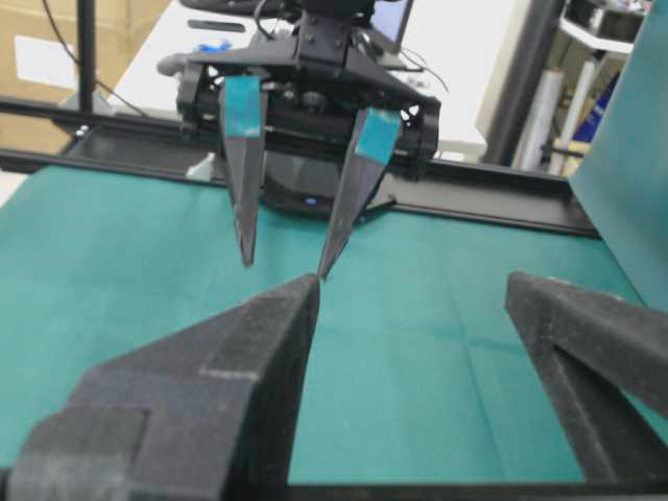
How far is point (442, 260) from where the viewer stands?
0.736m

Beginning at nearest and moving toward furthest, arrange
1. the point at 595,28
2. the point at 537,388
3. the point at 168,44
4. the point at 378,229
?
1. the point at 537,388
2. the point at 378,229
3. the point at 168,44
4. the point at 595,28

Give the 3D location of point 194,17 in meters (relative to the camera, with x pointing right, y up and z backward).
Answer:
(-0.377, 0.675, -1.882)

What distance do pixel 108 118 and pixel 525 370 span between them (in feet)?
2.130

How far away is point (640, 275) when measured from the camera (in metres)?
0.747

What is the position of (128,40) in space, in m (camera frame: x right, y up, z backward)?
(-0.731, 0.799, -2.458)

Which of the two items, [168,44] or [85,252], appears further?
[168,44]

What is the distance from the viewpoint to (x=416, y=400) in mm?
534

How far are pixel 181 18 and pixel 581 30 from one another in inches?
58.89

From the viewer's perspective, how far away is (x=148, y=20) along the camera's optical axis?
2.553 meters

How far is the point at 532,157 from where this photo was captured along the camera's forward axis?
312.7 centimetres

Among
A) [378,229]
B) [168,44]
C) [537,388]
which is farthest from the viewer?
[168,44]

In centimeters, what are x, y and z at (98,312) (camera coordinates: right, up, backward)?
(-19.4, -4.4, -56.7)

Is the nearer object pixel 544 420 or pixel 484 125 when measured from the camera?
pixel 544 420

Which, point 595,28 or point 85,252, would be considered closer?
point 85,252

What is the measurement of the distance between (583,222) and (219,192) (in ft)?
1.521

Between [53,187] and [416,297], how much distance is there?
1.363ft

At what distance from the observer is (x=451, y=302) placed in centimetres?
66.6

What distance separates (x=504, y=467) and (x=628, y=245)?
0.419 m

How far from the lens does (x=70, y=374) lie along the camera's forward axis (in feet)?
1.637

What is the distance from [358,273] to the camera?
683 mm

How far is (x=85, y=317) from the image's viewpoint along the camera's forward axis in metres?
0.559

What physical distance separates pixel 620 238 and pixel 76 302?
61.9 cm
